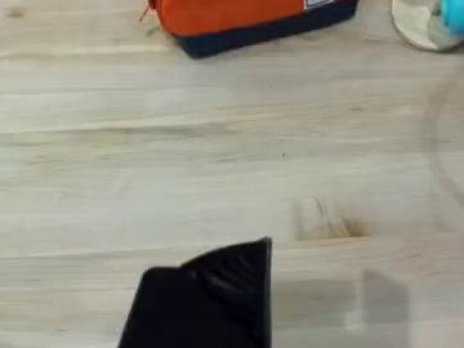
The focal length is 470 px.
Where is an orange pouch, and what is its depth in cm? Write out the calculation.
Position in the image: (223, 14)
Opposite edges: (159, 17), (349, 17)
Size in the image = 349 - 159 = 190 px
True size ≈ 22.0 cm
Depth = focal length × true size / size in the image = 470 × 22.0 / 190 = 54.4 cm
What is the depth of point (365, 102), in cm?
54.0
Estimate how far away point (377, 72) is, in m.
0.55
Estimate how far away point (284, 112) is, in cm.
53.4
